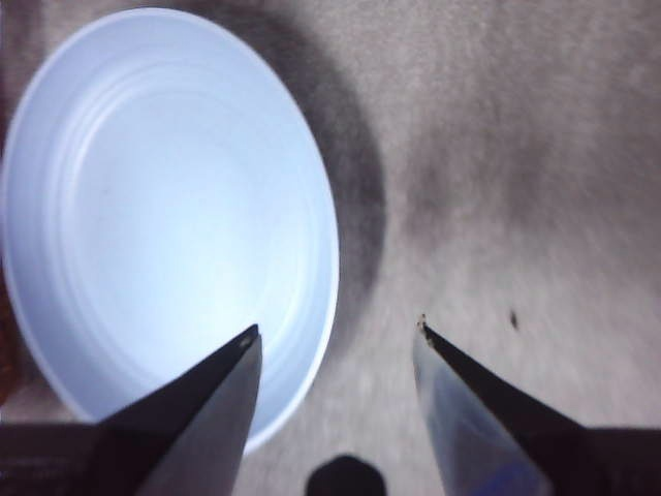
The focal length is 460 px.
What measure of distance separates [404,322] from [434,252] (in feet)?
0.104

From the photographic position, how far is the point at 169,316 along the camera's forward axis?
0.781 feet

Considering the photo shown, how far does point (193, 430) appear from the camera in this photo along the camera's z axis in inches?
3.26

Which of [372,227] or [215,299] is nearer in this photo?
[372,227]

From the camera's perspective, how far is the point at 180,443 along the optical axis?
78 mm

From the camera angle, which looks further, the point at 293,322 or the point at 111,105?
the point at 111,105

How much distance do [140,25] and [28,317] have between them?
0.161 metres

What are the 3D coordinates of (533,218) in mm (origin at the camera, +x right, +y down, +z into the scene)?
(68, -10, 164)

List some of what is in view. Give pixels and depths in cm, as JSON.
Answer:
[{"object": "blue-grey plate", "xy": [166, 227], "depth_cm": 23.7}]

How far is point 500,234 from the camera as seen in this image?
0.555ft

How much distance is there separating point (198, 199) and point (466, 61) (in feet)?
0.443

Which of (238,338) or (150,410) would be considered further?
(238,338)

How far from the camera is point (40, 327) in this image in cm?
24.7

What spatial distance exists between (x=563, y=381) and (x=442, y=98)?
0.111 meters

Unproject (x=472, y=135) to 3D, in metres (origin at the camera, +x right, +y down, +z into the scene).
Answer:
(0.049, -0.040, 0.169)

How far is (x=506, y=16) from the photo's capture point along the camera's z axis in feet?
0.527

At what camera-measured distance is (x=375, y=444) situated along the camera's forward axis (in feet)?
0.657

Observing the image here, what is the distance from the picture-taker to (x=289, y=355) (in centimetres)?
20.2
